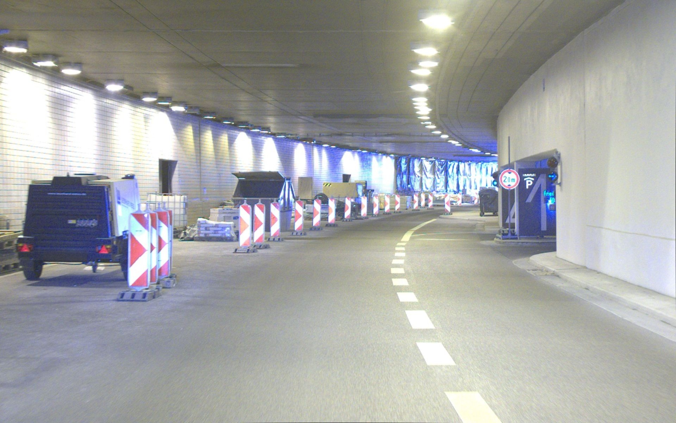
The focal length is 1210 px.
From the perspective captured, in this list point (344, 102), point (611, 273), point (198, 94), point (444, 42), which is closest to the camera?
point (611, 273)

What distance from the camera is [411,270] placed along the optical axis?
23.3m

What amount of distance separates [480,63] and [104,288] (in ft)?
40.4

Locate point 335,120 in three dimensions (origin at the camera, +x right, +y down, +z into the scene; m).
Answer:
(0.00, -3.74, 52.41)

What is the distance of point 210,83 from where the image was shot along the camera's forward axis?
33.2 m

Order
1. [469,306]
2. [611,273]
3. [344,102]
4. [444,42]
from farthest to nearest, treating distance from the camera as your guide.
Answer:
[344,102], [444,42], [611,273], [469,306]

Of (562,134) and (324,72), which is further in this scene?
(324,72)

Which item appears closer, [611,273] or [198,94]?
[611,273]

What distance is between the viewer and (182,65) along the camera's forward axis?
93.5 ft

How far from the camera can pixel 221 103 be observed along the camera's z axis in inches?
1637

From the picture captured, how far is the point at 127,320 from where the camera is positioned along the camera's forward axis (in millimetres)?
14159

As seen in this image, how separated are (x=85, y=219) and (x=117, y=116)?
1556cm

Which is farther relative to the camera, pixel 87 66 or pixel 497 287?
pixel 87 66

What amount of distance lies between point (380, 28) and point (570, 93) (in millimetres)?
5628

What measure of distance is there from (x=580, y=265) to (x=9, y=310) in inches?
476

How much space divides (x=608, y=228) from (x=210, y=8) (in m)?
7.75

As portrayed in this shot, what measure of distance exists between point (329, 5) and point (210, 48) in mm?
6589

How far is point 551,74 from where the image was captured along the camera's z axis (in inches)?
1111

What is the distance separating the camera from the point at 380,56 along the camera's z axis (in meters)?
26.5

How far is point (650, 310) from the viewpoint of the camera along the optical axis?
1502cm

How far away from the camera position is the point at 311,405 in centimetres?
865

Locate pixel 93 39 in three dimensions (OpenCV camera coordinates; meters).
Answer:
(-4.77, -3.28, 23.79)

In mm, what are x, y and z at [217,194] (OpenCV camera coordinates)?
(-4800, -530, 48782)
